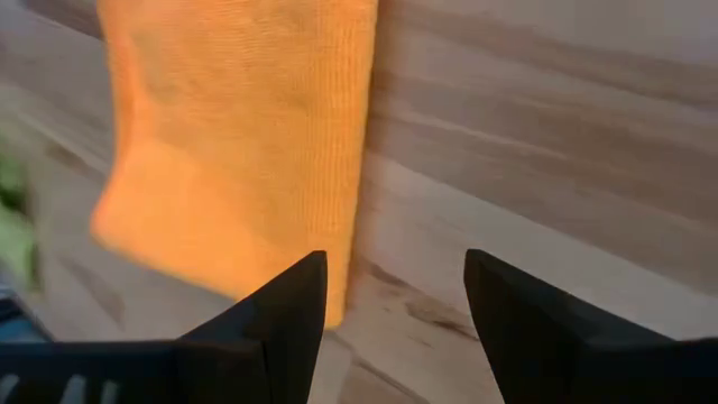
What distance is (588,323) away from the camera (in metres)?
0.06

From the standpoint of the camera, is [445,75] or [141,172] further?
[141,172]

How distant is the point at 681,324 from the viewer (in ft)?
0.34

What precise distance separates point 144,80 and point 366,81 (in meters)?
0.13

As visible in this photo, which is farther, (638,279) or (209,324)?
(638,279)

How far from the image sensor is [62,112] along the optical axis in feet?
0.87

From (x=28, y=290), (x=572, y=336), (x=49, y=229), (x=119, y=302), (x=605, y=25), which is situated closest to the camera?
(x=572, y=336)

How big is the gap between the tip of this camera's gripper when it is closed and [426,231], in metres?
0.03

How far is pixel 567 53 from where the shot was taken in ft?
0.34

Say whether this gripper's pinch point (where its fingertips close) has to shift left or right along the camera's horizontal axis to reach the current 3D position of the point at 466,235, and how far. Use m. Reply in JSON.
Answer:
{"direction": "right", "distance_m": 0.026}

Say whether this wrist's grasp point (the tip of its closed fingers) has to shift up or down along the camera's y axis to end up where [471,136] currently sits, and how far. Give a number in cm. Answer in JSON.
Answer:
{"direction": "up", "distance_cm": 4.1}

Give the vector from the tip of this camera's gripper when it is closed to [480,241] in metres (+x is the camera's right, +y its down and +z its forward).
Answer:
(0.031, -0.005, 0.020)

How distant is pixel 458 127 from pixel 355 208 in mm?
52

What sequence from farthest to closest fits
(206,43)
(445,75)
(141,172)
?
1. (141,172)
2. (206,43)
3. (445,75)

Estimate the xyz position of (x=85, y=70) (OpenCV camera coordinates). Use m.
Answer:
(-0.183, -0.087, 0.235)

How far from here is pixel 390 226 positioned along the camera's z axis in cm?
14.5

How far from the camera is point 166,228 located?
20.3 cm

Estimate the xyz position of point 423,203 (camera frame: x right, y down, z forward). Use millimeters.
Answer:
(22, 0, 137)

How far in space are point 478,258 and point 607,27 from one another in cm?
7.3

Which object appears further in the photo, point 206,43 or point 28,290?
point 28,290

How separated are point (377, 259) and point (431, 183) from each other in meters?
0.04

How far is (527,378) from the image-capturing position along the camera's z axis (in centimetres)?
7.2

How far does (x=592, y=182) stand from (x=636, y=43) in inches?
1.52

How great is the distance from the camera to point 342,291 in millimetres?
160

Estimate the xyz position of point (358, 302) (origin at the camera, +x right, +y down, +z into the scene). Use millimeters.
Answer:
(-3, 44, 162)

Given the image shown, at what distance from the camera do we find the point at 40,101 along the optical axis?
0.908 feet

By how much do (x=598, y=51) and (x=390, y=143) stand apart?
70 millimetres
